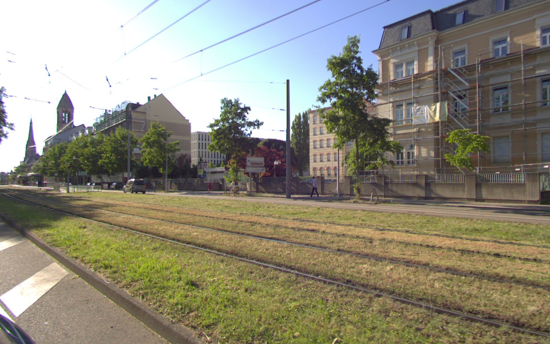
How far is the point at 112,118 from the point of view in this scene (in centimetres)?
8001

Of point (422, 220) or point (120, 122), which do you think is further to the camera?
point (120, 122)

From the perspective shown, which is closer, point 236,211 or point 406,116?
point 236,211

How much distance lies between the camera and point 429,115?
31.0 meters

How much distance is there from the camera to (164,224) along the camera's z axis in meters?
9.85

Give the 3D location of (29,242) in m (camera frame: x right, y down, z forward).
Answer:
(-5.74, 1.59, 7.97)

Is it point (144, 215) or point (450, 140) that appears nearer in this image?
point (144, 215)

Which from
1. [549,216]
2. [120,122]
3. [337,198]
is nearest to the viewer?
[549,216]

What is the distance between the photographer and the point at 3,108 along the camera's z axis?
5512 cm

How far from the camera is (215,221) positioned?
35.3ft

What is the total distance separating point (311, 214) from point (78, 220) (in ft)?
26.7

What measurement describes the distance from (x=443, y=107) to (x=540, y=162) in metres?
8.67

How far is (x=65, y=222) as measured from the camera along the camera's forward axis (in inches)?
413

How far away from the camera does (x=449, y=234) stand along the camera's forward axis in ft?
26.0

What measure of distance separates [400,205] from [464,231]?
13263 mm

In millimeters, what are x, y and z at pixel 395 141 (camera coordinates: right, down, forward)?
(12675, -3179, 34778)

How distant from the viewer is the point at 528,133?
26795 mm

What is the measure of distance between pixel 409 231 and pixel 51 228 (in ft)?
30.9

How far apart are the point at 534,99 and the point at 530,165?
5187 mm

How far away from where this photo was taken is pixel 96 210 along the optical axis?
15.1m

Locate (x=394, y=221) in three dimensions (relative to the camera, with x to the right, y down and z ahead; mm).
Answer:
(3917, 1566, 10834)

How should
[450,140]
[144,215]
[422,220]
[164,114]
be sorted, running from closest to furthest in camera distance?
[422,220] < [144,215] < [450,140] < [164,114]

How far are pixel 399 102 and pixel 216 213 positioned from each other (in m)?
27.8
